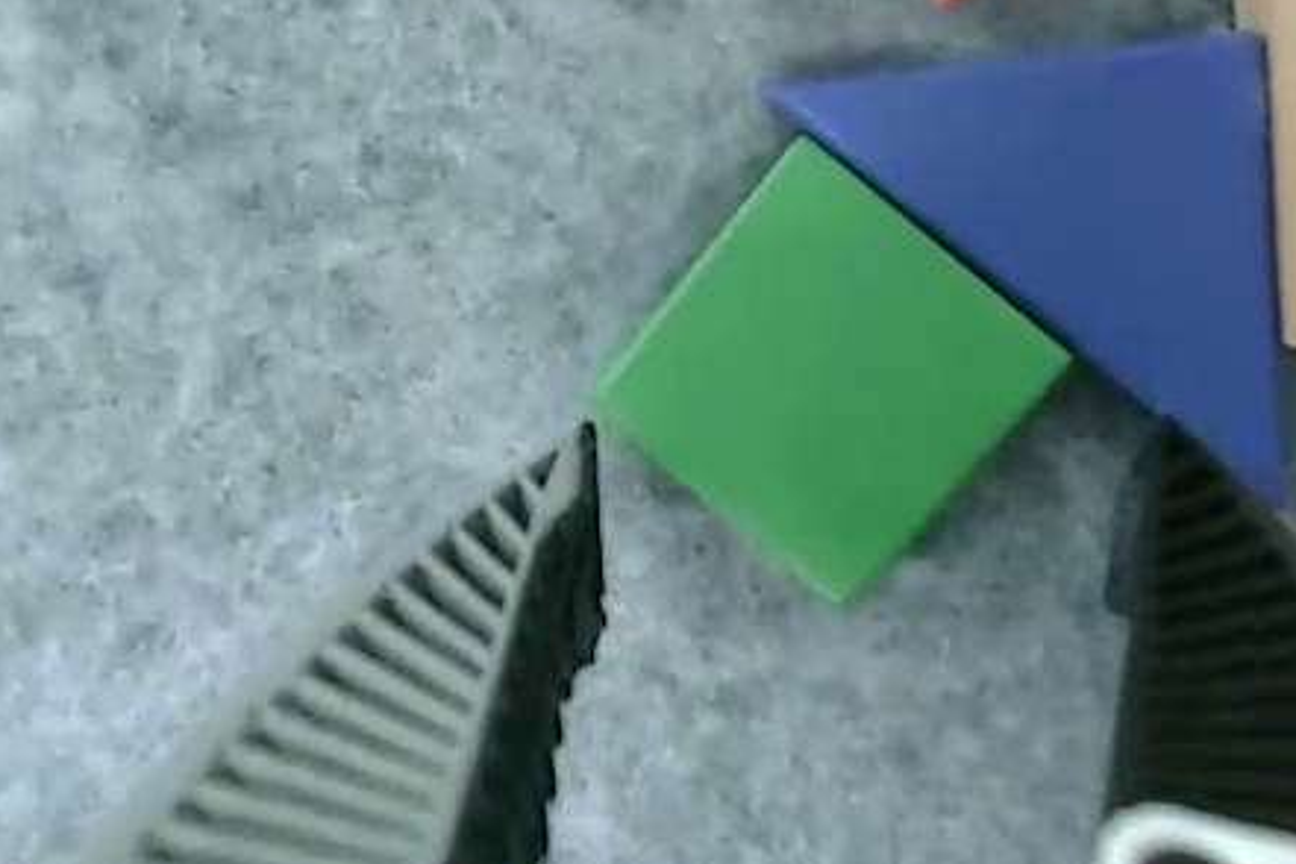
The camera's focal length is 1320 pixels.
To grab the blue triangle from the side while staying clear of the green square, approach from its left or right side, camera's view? right
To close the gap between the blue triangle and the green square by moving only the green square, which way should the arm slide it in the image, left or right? right
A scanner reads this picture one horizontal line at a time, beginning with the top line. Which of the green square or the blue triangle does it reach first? the blue triangle
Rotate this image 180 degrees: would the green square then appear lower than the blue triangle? no
